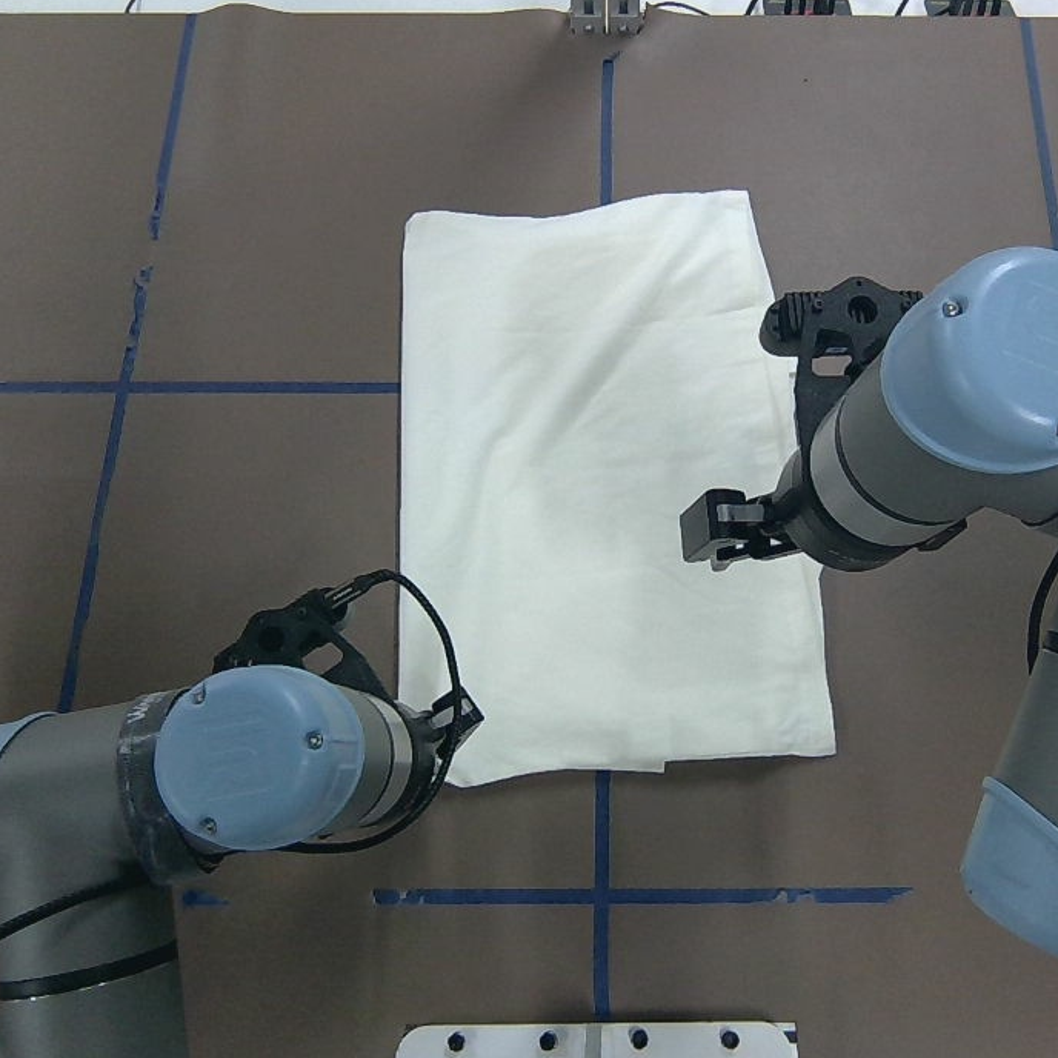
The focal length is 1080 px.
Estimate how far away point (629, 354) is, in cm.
90.4
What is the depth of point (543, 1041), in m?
0.708
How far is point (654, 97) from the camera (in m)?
1.013
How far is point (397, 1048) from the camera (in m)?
0.712
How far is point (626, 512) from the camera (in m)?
0.853
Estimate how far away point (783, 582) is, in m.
0.828
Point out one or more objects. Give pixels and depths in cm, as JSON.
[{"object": "aluminium frame post", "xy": [605, 0], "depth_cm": 99.2}]
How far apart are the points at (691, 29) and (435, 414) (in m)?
0.469
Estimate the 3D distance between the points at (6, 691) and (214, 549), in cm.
17.8
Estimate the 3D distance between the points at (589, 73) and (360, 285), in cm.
30.5
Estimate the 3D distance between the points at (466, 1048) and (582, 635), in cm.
29.0
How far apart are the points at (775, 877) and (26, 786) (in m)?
0.490
